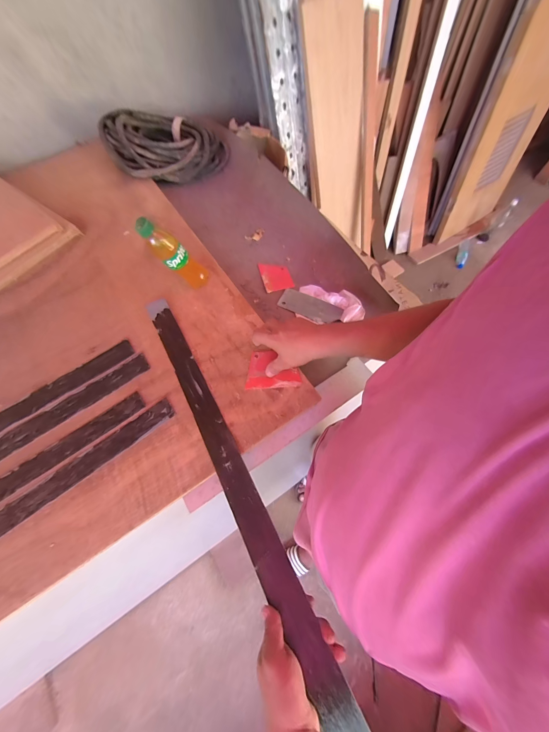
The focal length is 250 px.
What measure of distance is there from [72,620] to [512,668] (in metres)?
1.293

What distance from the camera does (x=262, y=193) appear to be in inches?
30.99

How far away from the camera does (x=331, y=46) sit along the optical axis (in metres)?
0.818

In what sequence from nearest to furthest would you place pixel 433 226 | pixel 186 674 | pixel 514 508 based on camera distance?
pixel 514 508 < pixel 186 674 < pixel 433 226

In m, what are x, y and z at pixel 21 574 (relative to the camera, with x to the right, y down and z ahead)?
(-0.401, 0.330, 0.403)

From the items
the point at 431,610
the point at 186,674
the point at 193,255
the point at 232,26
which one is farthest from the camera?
the point at 186,674

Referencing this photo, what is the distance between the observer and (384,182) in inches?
55.68

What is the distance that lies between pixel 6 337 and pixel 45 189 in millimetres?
500

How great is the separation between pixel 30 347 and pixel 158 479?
1.432ft

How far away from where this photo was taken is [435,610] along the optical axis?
0.184m

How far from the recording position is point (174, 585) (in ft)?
3.541

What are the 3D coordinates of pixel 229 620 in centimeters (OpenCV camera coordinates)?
(-19.0, 105.7, 106.1)

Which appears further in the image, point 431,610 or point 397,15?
point 397,15

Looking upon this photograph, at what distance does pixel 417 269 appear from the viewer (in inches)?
70.25

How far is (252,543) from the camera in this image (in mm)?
386

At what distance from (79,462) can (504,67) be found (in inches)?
79.73

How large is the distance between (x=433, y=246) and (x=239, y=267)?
173.2 cm

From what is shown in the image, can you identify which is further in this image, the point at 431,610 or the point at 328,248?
the point at 328,248

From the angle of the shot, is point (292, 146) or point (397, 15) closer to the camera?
point (292, 146)

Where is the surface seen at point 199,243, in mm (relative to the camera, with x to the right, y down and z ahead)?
(-199, -327, 671)

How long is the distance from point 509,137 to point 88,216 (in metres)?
2.107

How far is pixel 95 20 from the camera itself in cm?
74.6

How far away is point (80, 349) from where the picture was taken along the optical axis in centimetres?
56.0
